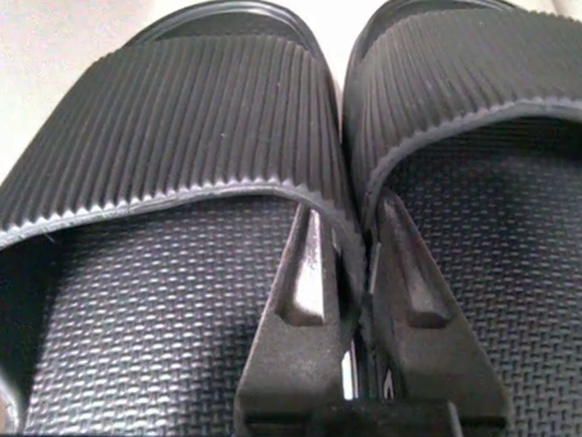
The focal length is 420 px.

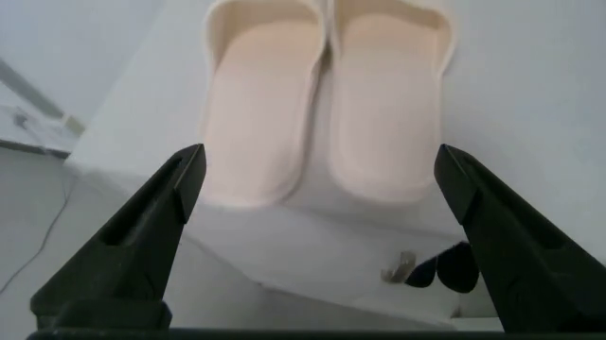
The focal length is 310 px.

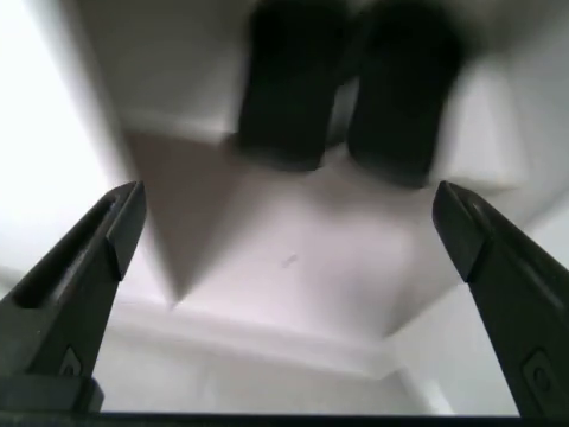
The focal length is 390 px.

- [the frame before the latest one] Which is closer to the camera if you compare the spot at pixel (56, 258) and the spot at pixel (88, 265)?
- The spot at pixel (88, 265)
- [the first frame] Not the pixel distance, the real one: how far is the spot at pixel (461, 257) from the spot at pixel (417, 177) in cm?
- About 3.2 centimetres
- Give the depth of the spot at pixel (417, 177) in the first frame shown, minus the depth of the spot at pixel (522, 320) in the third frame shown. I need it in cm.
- 6.2 centimetres
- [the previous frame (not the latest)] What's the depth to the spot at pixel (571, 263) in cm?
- About 7.0 centimetres
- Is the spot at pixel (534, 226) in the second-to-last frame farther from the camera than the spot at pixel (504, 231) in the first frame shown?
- No
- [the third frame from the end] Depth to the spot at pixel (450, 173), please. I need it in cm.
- About 14.7 centimetres
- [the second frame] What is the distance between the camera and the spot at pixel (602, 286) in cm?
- About 6.4 centimetres
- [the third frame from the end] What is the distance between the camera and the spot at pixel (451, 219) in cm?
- About 14.0 centimetres
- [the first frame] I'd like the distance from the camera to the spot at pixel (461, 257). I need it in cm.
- About 13.3 centimetres
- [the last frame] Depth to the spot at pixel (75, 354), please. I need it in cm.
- About 7.6 centimetres
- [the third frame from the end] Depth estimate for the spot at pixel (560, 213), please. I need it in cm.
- About 13.8 centimetres
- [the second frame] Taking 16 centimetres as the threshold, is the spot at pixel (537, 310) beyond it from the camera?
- No
